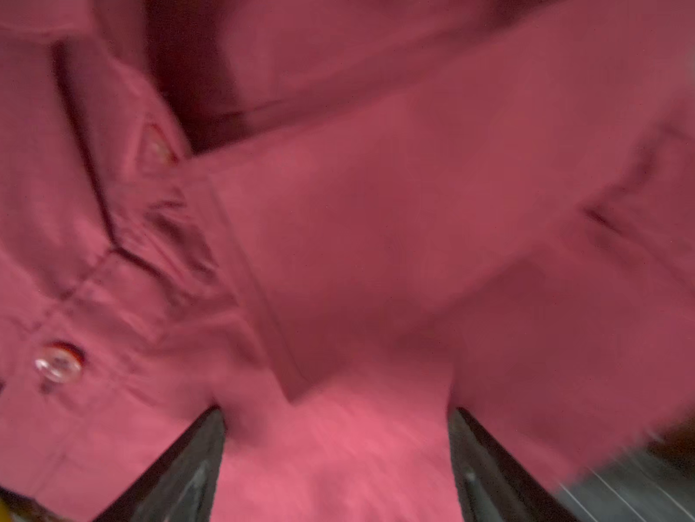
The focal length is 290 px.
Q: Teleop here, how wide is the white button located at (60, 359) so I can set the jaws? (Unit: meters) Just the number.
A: 0.013
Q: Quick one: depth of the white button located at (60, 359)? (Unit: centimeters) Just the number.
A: 8.7
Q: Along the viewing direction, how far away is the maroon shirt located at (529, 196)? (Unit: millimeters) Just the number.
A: 72
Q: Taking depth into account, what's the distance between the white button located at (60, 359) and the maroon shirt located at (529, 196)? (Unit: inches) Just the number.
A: 5.4
